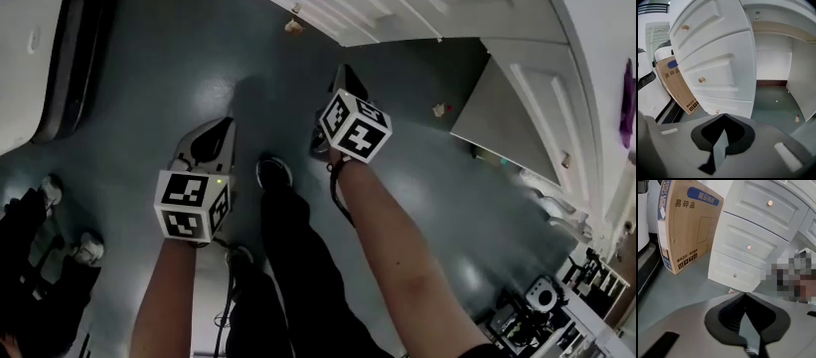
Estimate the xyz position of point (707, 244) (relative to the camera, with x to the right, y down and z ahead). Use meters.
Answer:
(-0.238, -0.284, 0.809)

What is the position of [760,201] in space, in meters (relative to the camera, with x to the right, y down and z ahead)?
(0.127, -0.283, 0.190)

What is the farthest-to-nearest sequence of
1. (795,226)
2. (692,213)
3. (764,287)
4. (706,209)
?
(764,287)
(706,209)
(692,213)
(795,226)

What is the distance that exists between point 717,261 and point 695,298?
0.979 feet

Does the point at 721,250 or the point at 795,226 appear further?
the point at 721,250

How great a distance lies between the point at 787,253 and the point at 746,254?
869mm

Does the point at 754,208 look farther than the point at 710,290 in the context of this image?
No

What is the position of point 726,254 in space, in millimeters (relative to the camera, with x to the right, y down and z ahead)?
(-7, -81, 408)

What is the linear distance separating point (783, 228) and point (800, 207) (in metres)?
0.14

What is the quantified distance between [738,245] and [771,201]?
265 mm

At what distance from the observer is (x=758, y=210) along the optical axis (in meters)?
0.22

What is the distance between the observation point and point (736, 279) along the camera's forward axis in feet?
1.67

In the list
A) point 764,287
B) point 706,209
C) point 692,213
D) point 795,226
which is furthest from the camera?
point 764,287

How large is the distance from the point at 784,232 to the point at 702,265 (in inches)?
27.89

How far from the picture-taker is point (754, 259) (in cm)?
37.1

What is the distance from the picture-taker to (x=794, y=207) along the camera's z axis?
0.14 meters

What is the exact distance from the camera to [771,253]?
0.32m

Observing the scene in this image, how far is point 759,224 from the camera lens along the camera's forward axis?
0.26m

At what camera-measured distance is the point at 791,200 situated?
13.1cm

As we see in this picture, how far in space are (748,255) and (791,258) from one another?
23.5cm

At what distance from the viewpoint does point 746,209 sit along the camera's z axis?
23.3cm

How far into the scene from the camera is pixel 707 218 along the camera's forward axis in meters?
0.55

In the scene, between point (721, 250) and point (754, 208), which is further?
point (721, 250)
